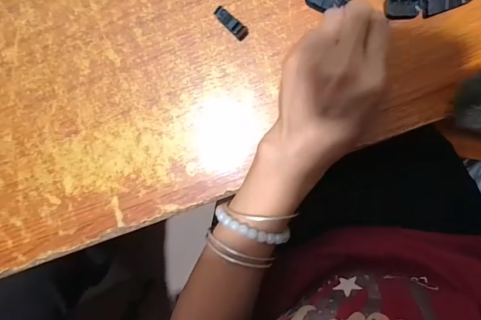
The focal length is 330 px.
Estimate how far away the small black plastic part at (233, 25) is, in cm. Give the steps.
Edge pixels: (215, 8), (246, 37)
Physical size: about 3.3 cm
Size in the image = sqrt((246 - 215)^2 + (37 - 8)^2) = 42 px
Depth = focal length * physical size / size in the image = 330 * 3.3 / 42 = 25.9 cm
